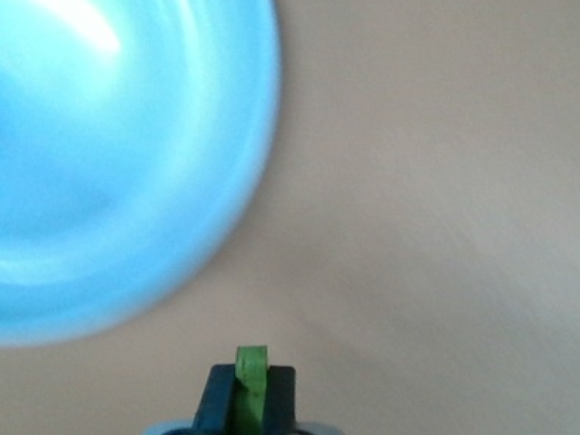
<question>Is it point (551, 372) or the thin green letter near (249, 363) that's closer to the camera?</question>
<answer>The thin green letter near (249, 363) is the nearer one.</answer>
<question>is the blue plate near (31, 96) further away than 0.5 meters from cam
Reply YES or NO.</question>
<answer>NO</answer>
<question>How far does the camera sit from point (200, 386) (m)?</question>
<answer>It's roughly 0.240 meters from the lens.</answer>
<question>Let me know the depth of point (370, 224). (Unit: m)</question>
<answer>I'd say 0.232 meters.</answer>
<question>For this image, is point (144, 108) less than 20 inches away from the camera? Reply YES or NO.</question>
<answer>YES</answer>
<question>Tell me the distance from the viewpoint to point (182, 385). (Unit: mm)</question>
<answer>The camera is 239 millimeters from point (182, 385).</answer>
